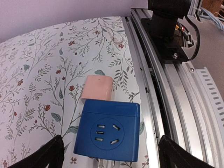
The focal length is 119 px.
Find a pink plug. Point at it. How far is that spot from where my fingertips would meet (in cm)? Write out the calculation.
Where the fingertips would meet: at (111, 143), depth ~ 9.3 cm
Pink plug: at (98, 88), depth ~ 17.0 cm
Ahead = object depth - fingertip depth = 17.0 - 9.3 = 7.7 cm
Right of the fingertips ~ -1.8 cm
Down from the fingertips ~ -4.4 cm
Straight-line distance = sqrt(ahead**2 + right**2 + down**2) = sqrt(7.7**2 + (-1.8)**2 + (-4.4)**2) = 9.0 cm
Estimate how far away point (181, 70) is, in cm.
21.2
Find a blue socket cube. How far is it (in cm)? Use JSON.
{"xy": [106, 131], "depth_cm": 10.2}
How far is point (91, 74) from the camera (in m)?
0.221
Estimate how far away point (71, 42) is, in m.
0.292
